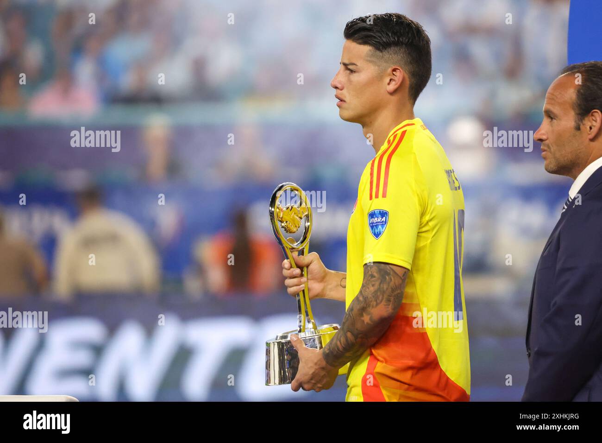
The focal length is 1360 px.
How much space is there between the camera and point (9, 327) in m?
9.37

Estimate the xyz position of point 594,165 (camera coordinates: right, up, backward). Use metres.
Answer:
(0.80, 0.15, -3.72)

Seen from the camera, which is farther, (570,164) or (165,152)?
(165,152)

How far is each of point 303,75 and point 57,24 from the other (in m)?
2.14

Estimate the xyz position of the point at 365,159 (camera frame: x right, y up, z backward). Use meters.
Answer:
(0.51, 0.49, -10.89)

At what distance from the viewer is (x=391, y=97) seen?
385 centimetres

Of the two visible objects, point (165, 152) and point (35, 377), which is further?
point (165, 152)

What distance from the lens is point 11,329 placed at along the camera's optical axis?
933 centimetres

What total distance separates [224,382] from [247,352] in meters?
0.27

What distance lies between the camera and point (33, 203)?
10.7 meters

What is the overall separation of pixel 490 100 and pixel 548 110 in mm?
6983

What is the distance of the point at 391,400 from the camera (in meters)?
3.46

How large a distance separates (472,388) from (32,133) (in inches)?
168

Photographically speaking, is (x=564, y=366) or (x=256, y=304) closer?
(x=564, y=366)

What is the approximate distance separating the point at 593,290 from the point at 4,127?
838cm

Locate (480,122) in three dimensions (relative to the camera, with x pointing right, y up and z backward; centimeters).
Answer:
(141, 78, -1070)

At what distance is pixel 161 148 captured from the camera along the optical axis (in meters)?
11.0

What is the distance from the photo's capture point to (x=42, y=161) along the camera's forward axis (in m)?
10.9

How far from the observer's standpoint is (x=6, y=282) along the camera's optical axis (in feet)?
33.3

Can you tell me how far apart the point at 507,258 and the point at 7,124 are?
13.6 ft

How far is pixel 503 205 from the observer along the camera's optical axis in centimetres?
1036
